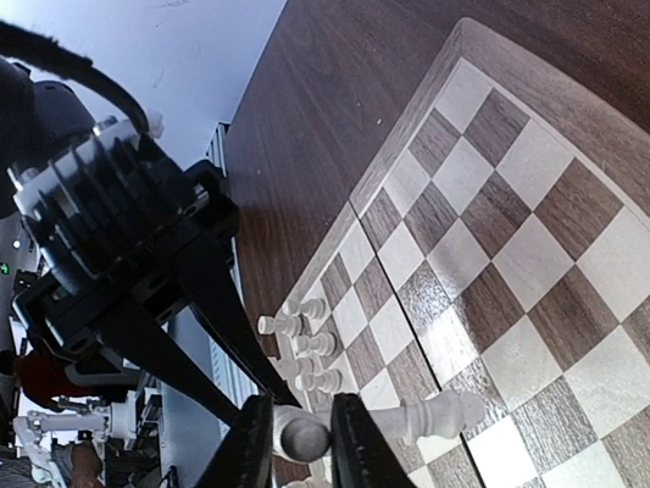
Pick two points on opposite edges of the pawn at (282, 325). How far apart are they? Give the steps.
True size ≈ 3.3 cm
Edge pixels: (257, 323), (301, 327)
Size in pixels = √((301 − 257)² + (327 − 323)²) = 44 px
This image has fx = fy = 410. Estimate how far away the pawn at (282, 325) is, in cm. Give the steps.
Distance from the camera = focal length × true size / size in pixels = 410 × 3.3 / 44 = 30.8 cm
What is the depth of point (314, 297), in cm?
30.0
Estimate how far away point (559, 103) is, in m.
0.15
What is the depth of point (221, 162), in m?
0.71
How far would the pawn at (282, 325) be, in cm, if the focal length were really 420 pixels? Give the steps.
Distance from the camera = focal length × true size / size in pixels = 420 × 3.3 / 44 = 31.5 cm
